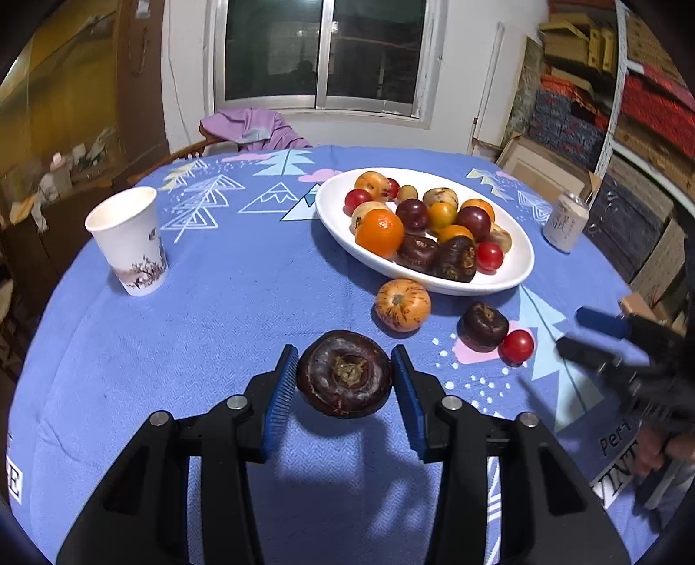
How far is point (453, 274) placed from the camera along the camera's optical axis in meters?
0.207

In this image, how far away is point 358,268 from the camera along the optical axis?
0.248m

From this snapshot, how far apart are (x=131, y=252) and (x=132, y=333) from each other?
2.63 inches

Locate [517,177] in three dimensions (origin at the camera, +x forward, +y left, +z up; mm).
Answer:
(1157, -958, 600)

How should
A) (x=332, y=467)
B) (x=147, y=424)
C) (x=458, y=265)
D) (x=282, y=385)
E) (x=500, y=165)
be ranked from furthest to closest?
(x=500, y=165) > (x=458, y=265) > (x=332, y=467) > (x=282, y=385) > (x=147, y=424)

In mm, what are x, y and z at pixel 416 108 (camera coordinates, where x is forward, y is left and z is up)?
(1227, -410, 1000)

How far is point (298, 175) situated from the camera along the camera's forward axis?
1.304 ft

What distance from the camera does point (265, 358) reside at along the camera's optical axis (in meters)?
0.173

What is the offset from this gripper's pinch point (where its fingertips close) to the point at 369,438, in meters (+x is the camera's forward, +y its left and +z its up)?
(0.010, -0.016, -0.055)

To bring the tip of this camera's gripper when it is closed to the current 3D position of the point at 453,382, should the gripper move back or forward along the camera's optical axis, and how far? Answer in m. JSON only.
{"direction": "forward", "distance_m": 0.040}

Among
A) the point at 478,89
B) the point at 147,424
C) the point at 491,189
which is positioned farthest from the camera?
the point at 478,89

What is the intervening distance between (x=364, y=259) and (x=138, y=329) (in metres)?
0.199

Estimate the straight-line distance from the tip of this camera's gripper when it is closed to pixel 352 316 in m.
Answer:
0.078

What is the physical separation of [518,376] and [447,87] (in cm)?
149.3

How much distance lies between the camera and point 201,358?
0.545 feet

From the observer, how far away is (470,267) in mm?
210

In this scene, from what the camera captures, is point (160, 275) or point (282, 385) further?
point (160, 275)

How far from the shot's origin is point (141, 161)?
76.7 cm

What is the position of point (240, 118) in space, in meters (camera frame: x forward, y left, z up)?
(0.846, 0.404, 0.659)

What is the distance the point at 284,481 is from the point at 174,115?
147.8cm

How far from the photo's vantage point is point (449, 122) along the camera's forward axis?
1204 millimetres

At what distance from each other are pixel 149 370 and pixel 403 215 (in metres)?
0.267

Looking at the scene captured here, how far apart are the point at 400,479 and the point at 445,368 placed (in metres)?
0.087

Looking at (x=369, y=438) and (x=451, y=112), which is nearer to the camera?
(x=369, y=438)

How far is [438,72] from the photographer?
1002 mm

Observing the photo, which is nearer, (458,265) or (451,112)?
(458,265)

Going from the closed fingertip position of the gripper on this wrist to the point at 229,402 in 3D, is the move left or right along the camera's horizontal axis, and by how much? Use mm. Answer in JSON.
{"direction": "left", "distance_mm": 36}
